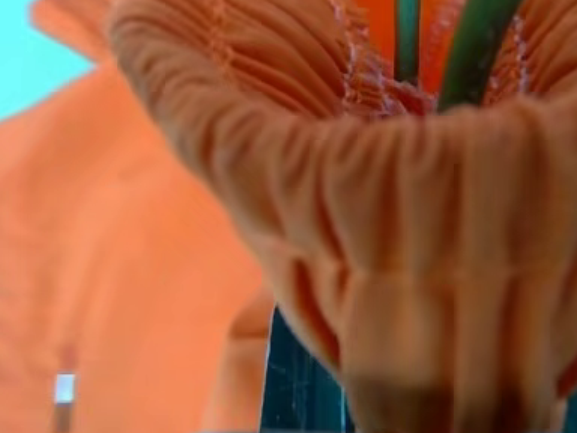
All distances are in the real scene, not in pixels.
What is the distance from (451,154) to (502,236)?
0.014 meters

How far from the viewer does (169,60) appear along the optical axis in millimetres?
101

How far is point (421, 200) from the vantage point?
0.082 meters

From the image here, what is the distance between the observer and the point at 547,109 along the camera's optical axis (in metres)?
0.082

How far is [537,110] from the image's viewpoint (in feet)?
0.267

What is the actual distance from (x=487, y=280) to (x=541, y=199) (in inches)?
0.55

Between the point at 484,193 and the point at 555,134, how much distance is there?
0.045 ft

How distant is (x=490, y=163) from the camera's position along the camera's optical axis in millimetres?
80

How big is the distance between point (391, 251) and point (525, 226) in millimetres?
20

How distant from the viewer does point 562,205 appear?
0.269 feet

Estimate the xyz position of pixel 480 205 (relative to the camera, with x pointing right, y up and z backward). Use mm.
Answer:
(27, 2, -81)

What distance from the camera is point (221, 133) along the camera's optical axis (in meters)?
0.093

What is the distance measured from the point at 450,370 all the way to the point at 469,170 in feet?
0.098

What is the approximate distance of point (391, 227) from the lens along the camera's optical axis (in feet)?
0.277

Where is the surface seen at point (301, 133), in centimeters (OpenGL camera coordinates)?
(0.2, 1.3, -8.9)

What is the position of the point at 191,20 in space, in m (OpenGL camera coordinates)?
(-0.017, 0.035, -0.106)

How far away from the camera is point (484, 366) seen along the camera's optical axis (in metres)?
0.086
